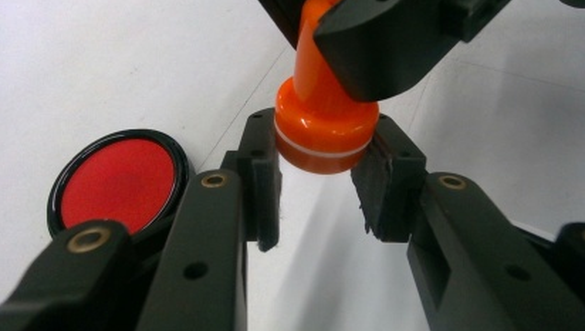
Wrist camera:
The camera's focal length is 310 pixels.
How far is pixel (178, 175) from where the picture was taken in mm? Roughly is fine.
148 millimetres
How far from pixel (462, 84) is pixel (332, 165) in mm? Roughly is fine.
142 millimetres
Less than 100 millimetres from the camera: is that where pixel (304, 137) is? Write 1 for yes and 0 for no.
1
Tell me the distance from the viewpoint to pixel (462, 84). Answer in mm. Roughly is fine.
176 millimetres
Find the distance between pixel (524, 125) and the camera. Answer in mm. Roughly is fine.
158 millimetres
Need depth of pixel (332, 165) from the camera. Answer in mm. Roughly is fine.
75 millimetres
